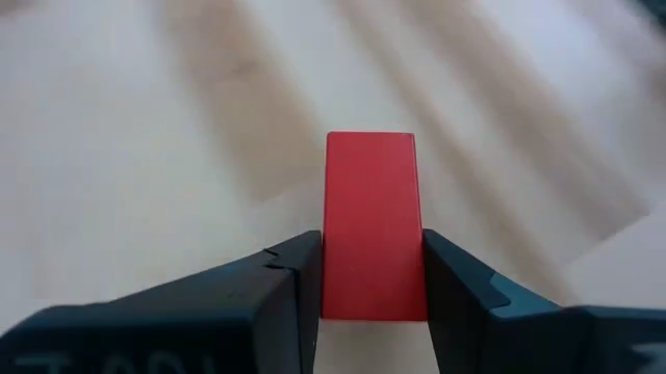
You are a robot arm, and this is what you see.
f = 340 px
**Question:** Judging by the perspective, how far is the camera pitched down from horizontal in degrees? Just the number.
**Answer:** 73

